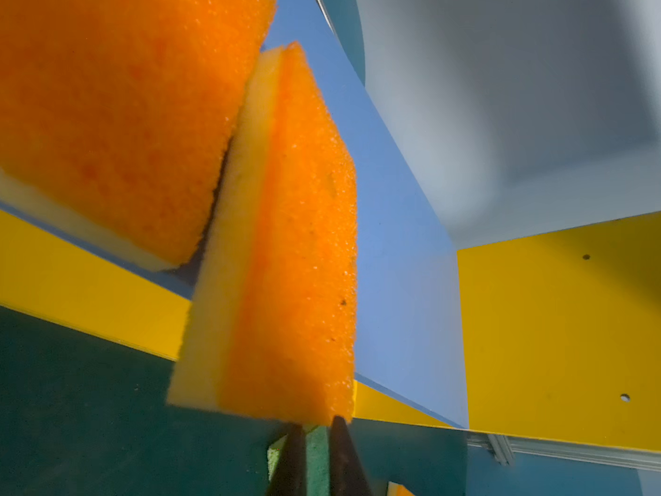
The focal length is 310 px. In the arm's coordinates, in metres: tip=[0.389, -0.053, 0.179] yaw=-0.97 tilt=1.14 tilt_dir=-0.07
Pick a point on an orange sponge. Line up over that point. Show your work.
Orange sponge: pixel (269, 336)
Spot straight below the gripper: (85, 404)
Error right in the picture ≈ -0.028 m (measured in the arm's xy plane; from this camera angle, the point appears right of the landing spot)
Error up in the picture ≈ 0.025 m
Picture right, in the arm's axes = (cos(yaw), sin(yaw)) = (cos(-0.97), sin(-0.97)) = (0.565, -0.825)
Picture up, in the arm's axes = (-sin(yaw), cos(yaw)) = (0.825, 0.565)
Move = error right × picture right + error up × picture up = -0.028 × (0.565, -0.825) + 0.025 × (0.825, 0.565) = (0.005, 0.037) m
Goal = tip + move = (0.389, -0.053) + (0.005, 0.037) = (0.394, -0.016) m
Length of the move = √(0.005² + 0.037²) = 0.037 m
Already lined up (within 0.02 m)? 0.037 ≥ 0.02, so no
